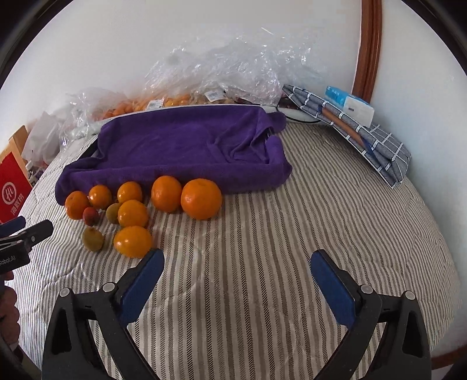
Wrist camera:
need width of the big orange near <201, 197>
1: 8.6 cm
2: 4.1 cm
-> 2
Quick one: depth of the big orange near <201, 197>?
1: 26.2 cm
2: 17.0 cm
-> 2
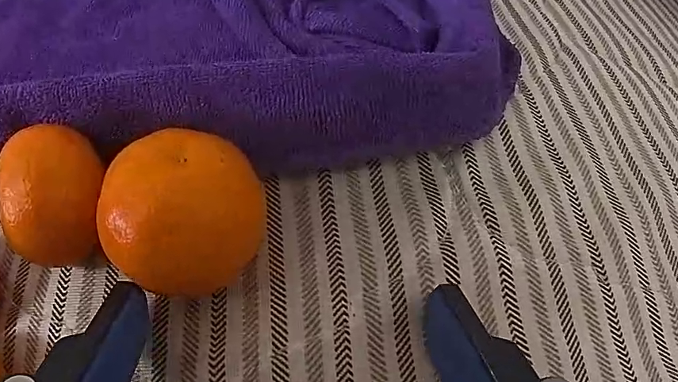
Quick one: depth of the big orange near <180, 202>?
1: 5.6 cm
2: 10.7 cm
-> 2
